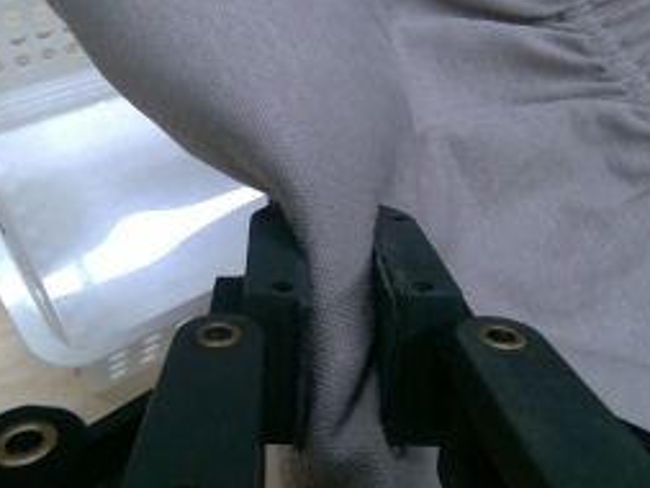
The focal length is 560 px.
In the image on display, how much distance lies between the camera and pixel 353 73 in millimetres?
121

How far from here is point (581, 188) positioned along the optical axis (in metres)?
0.166

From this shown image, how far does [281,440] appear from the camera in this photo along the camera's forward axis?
0.083m

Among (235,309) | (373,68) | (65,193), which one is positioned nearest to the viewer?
(235,309)

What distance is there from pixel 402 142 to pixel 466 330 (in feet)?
0.241

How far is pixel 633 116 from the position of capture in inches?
6.71

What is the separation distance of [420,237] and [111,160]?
26.8 centimetres

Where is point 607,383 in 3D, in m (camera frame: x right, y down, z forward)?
(0.069, 0.034, 0.143)

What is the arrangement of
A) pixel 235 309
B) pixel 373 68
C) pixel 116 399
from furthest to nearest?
pixel 116 399
pixel 373 68
pixel 235 309

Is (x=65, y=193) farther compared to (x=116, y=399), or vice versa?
(x=65, y=193)

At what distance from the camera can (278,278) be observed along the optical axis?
8.4cm

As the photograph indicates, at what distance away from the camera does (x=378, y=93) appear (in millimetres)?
129

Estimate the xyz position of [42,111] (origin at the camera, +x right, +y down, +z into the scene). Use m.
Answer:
(-0.170, -0.079, 0.320)

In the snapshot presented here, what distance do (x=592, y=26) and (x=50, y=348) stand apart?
7.95 inches

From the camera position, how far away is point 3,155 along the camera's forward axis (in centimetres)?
30.0

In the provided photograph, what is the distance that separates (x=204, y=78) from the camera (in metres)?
0.093

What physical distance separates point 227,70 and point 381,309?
1.87 inches

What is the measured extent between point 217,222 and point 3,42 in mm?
153

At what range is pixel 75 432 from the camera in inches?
2.33

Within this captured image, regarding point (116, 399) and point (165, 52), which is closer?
point (165, 52)

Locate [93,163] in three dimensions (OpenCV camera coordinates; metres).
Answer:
(-0.135, -0.047, 0.315)

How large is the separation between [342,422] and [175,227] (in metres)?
0.246

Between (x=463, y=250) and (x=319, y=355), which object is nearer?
(x=319, y=355)
